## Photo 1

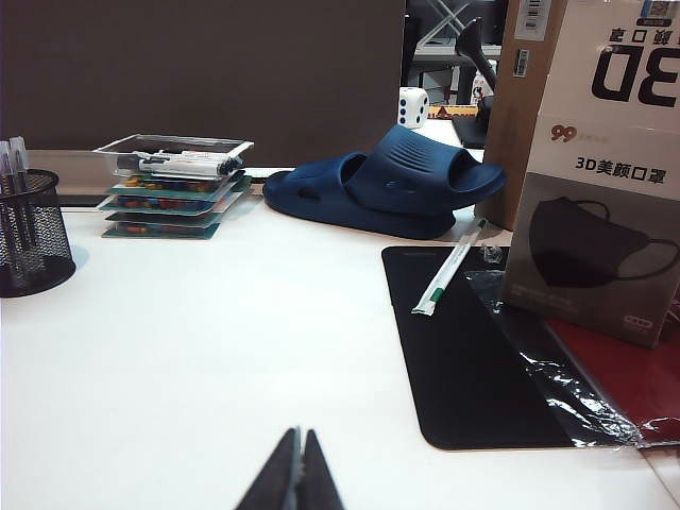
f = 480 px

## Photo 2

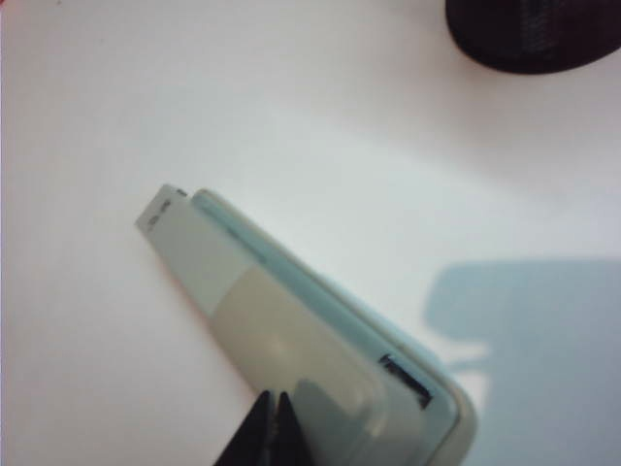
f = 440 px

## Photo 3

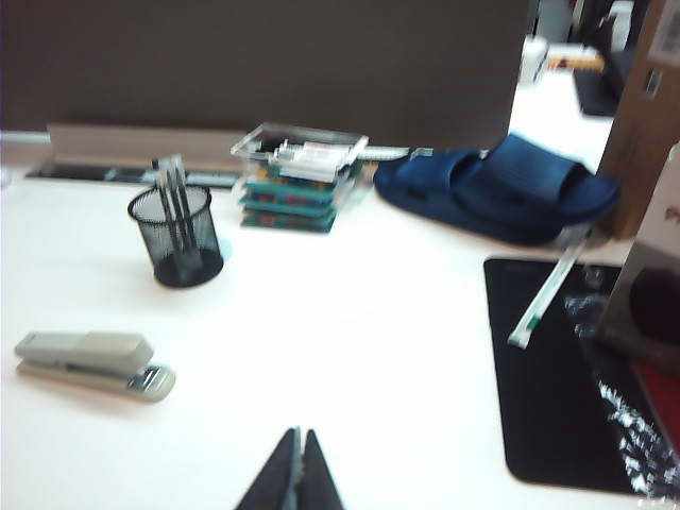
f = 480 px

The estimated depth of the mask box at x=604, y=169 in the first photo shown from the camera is 34.9 centimetres.
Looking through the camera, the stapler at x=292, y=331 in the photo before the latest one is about 12.1 centimetres away.
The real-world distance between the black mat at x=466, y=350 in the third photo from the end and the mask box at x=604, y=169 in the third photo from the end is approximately 16.8 centimetres.
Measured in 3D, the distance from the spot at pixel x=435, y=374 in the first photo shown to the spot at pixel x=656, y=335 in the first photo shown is 17.3 centimetres.
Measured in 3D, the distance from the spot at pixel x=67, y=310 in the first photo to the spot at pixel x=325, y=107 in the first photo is 45.5 centimetres.
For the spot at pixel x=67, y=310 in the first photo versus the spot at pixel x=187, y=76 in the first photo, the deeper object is the spot at pixel x=187, y=76 in the first photo.
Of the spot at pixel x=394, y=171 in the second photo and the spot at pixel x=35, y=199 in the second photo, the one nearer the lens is the spot at pixel x=394, y=171 in the second photo.
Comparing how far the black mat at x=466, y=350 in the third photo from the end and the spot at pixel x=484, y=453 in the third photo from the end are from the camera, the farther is the black mat at x=466, y=350 in the third photo from the end.
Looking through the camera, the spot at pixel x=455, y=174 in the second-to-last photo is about 17.2 centimetres away.
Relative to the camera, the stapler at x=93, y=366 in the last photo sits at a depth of 46.6 centimetres.
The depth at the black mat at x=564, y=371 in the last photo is 45.1 centimetres.
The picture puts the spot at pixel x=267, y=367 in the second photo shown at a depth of 12.1 centimetres.
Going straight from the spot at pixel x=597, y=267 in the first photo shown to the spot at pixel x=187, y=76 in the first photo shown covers 59.7 centimetres.
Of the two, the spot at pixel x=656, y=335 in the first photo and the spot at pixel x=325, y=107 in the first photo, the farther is the spot at pixel x=325, y=107 in the first photo.
